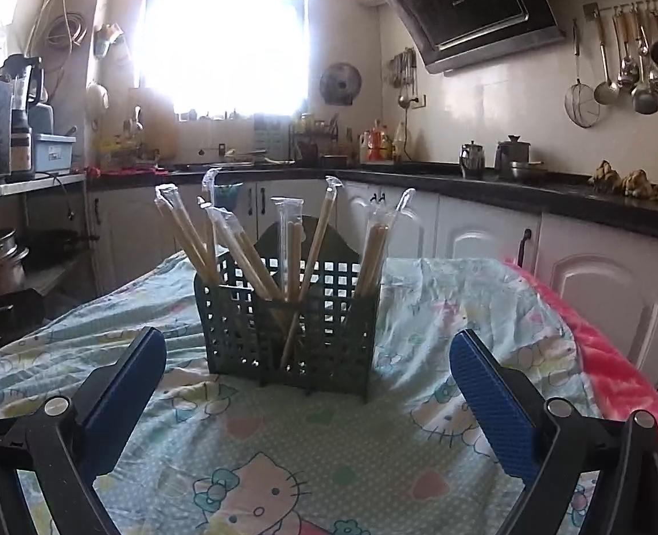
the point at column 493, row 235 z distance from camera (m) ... 0.826
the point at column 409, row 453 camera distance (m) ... 0.250
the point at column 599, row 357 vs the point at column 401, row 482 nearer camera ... point at column 401, row 482
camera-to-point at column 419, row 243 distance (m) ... 1.162
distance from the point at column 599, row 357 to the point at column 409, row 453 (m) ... 0.285
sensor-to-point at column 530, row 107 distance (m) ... 1.158
